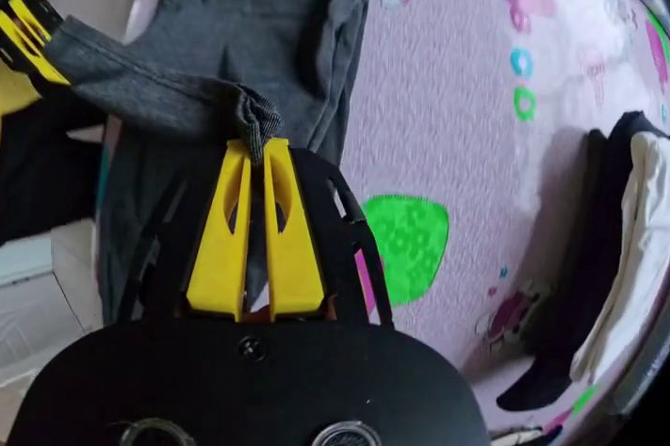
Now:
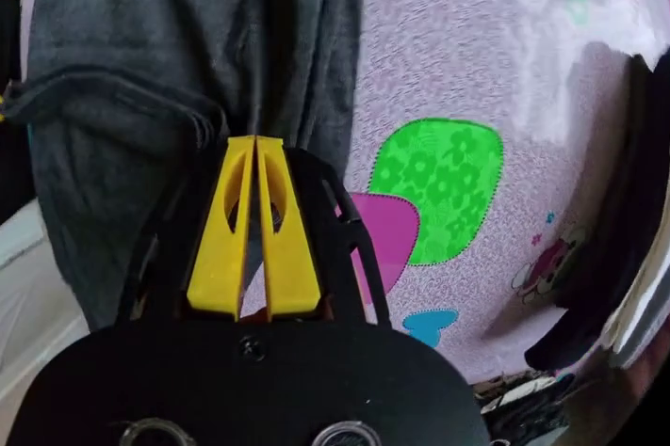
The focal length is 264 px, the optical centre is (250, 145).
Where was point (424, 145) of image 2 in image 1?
[385, 212]
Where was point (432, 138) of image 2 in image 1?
[390, 208]
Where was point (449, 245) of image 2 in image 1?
[409, 288]
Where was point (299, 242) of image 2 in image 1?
moved
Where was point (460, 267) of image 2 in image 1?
[421, 310]
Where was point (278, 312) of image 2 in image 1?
on the gripper
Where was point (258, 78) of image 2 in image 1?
hidden
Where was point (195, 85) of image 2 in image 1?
hidden
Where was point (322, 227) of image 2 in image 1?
on the gripper
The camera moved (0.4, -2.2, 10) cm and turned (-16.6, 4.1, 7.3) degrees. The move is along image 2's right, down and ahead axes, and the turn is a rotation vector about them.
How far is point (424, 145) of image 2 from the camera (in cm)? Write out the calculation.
In image 1: (385, 212)
Lens distortion: too large to triangulate
Estimated depth ≈ 15.5 cm
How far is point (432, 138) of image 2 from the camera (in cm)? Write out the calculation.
In image 1: (390, 208)
Lens distortion: too large to triangulate
Estimated depth ≈ 15.2 cm
